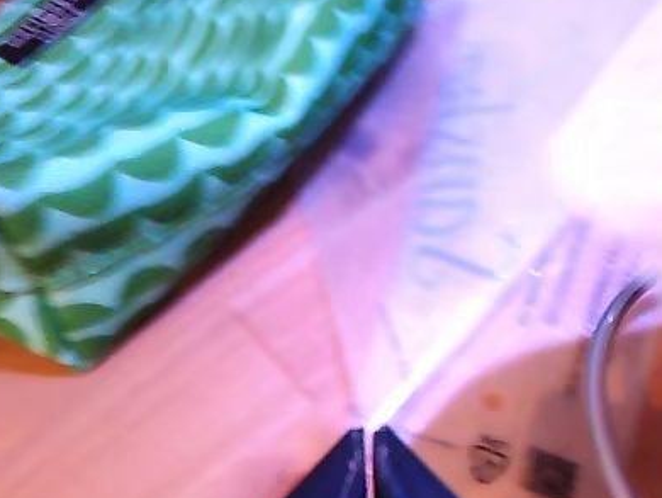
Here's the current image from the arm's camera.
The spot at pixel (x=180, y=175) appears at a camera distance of 0.22 m.
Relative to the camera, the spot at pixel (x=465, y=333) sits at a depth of 0.22 m.
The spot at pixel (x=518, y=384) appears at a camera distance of 0.21 m.
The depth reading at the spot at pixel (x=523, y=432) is 0.20 m.
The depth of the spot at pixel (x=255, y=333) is 0.23 m.
